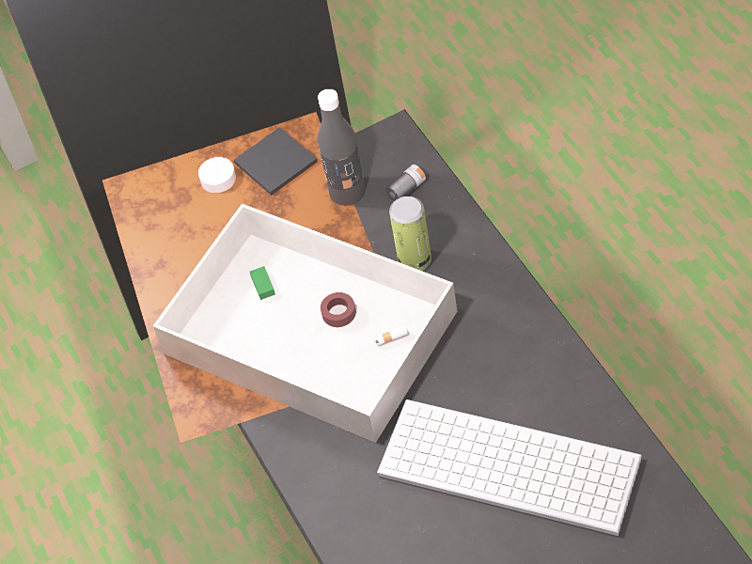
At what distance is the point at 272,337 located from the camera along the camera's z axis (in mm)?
2767

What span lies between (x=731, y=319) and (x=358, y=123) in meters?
0.941

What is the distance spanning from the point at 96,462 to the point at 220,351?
88.5 cm

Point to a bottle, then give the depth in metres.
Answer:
(339,152), 2.804 metres

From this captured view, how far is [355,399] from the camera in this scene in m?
2.682

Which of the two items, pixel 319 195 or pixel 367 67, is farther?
pixel 367 67

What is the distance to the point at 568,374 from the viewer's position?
105.00 inches

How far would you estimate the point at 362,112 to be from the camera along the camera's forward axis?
3925mm

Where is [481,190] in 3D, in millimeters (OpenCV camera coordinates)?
(222, -192, 3755)

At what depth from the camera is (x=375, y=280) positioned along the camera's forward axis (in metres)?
2.803

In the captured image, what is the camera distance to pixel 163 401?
3.532m

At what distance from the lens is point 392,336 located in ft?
8.949

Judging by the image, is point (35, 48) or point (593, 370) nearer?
point (593, 370)

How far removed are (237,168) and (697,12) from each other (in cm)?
143.7

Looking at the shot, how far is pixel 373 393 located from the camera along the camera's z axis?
2684 millimetres

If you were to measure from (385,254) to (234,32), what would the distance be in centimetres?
56.7

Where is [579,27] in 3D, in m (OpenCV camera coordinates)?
(0.455, -0.568, 3.998)

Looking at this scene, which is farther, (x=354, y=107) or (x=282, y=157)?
(x=354, y=107)

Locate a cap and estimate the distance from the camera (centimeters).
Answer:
[217, 175], 295.2 centimeters
